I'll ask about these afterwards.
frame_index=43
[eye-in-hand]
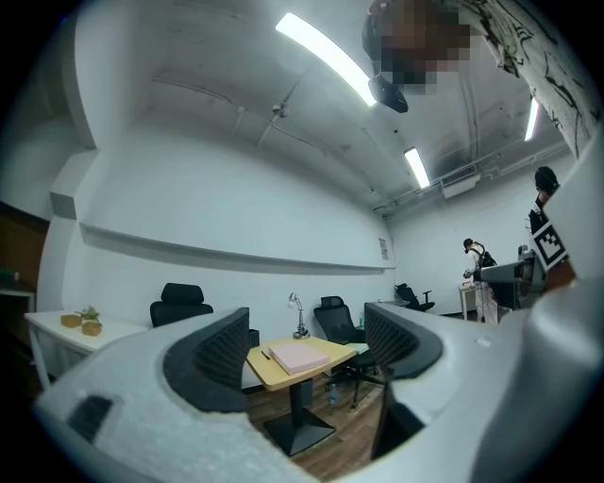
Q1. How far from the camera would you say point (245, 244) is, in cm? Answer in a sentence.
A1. From where the picture was taken, point (245, 244) is about 133 cm away.

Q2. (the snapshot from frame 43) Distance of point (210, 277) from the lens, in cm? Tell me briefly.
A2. Point (210, 277) sits 117 cm from the camera.

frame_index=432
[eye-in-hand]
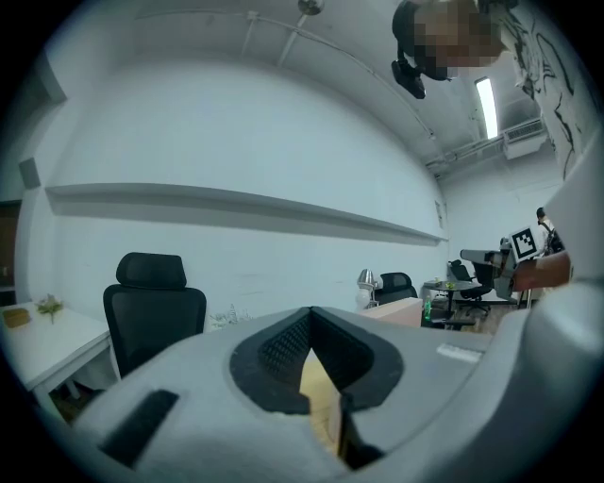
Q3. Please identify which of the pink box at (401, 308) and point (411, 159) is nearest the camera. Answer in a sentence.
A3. Of the pink box at (401, 308) and point (411, 159), nearest the camera position is the pink box at (401, 308).

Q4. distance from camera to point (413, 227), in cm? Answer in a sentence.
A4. Relative to the camera, point (413, 227) sits at a depth of 144 cm.

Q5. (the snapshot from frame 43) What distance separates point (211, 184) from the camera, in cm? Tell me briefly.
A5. The depth at point (211, 184) is 126 cm.

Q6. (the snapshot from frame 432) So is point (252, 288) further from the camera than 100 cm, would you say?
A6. No

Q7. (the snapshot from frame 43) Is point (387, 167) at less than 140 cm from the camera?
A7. No

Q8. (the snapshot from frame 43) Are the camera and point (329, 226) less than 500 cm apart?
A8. Yes

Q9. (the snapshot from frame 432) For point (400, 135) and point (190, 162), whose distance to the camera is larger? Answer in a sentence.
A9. When point (400, 135) and point (190, 162) are compared by camera distance, the farther is point (400, 135).

